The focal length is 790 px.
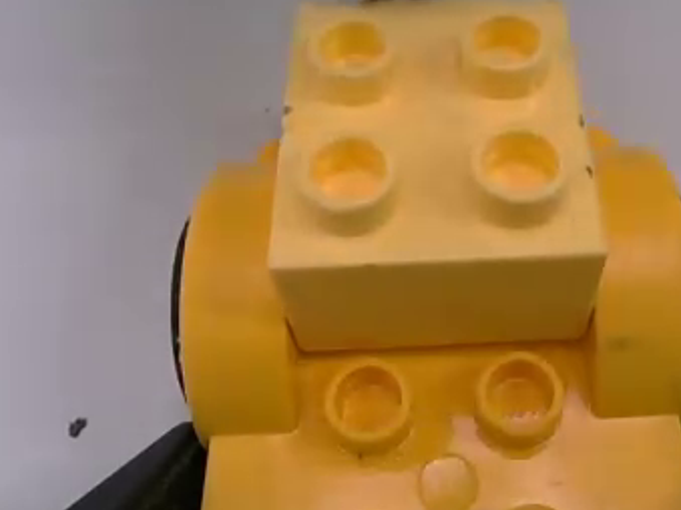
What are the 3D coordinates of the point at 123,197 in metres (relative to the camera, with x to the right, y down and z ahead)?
(-0.034, -0.009, 0.130)

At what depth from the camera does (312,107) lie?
0.083 meters

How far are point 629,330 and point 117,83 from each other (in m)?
0.100

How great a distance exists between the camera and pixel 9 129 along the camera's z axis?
0.458 ft

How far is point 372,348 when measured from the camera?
0.086 m

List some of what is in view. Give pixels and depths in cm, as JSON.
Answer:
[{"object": "pale yellow block", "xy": [438, 151], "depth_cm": 7.8}]

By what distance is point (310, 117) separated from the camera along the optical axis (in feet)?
0.270

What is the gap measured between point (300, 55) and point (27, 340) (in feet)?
0.205

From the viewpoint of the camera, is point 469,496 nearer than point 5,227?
Yes

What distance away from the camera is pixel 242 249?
0.283 ft

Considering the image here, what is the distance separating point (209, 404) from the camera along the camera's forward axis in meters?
0.087

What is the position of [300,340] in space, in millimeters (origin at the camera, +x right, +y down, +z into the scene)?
(-4, 9, 85)

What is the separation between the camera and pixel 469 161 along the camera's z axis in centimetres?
7.7

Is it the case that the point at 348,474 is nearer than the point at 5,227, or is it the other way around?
the point at 348,474

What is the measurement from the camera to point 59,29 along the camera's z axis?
0.150 metres

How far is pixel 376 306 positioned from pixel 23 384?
62 millimetres

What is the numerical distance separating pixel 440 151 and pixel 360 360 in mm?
24

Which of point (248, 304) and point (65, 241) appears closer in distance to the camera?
point (248, 304)
